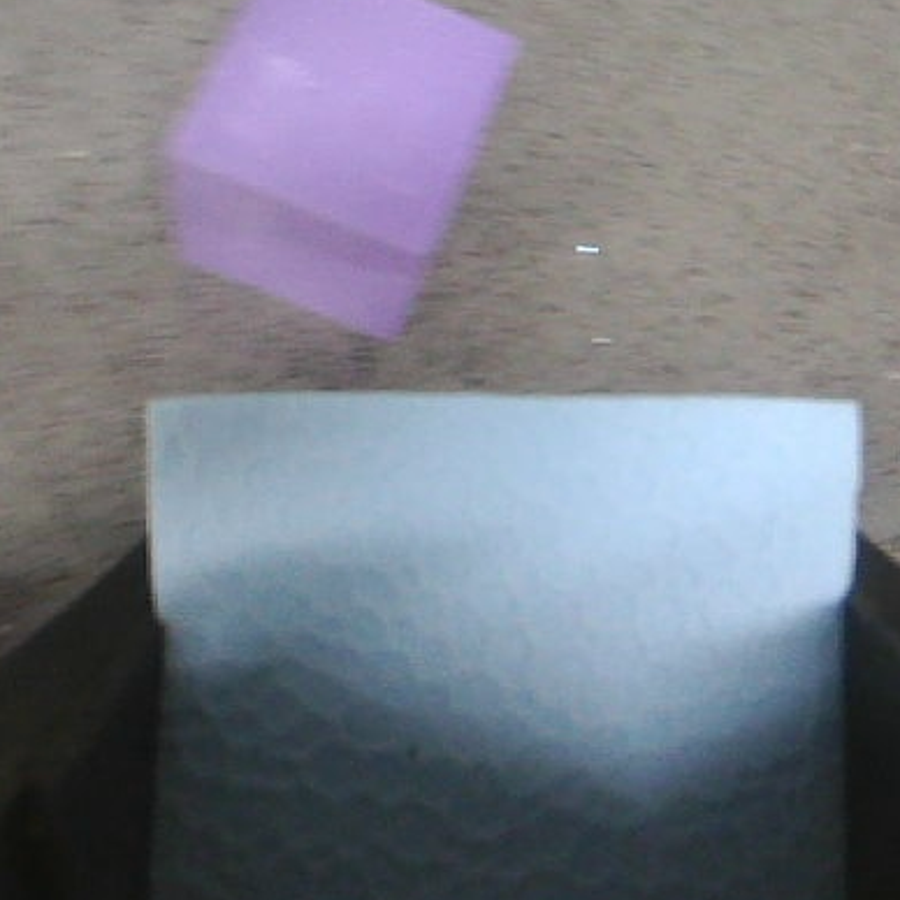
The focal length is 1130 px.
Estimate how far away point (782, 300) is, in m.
0.325
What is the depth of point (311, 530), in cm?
9.2
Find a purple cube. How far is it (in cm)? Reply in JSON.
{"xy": [325, 140], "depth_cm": 24.4}
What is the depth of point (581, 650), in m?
0.092
